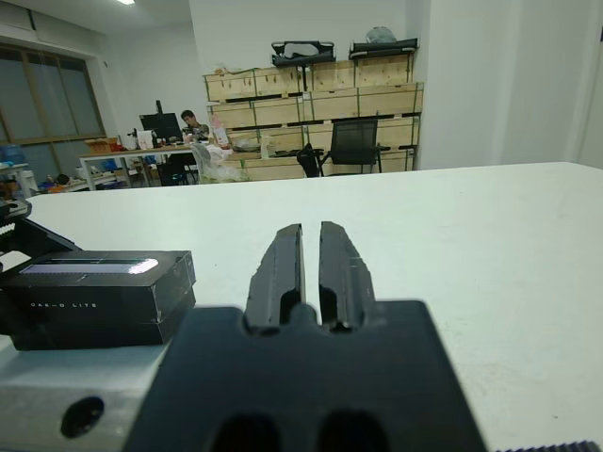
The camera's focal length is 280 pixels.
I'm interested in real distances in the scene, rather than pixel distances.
The direct distance between the spot at pixel (433,63) and the spot at pixel (154,287) works out to 266 cm.
From the viewpoint of this photo, the spot at pixel (154,287) is 16 cm away.
From the lens, the spot at pixel (400,24) is about 250 cm away.
The distance from the camera to the spot at pixel (34,53) is 363 cm.
Seen from the camera, the spot at pixel (433,63) lies at a depth of 216 cm.
With the spot at pixel (463,55) set to zero depth, the spot at pixel (310,23) sits at 45 cm.
